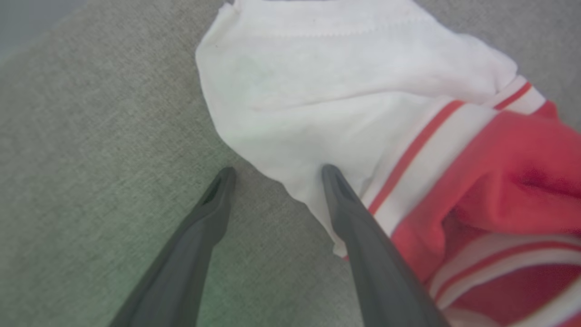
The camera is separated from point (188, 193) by 104 millimeters.
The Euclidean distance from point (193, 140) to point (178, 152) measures 9 millimeters.
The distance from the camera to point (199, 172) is 105 millimeters.
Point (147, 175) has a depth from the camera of 100 millimeters.
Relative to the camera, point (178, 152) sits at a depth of 103 millimeters.
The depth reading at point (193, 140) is 103 millimeters.
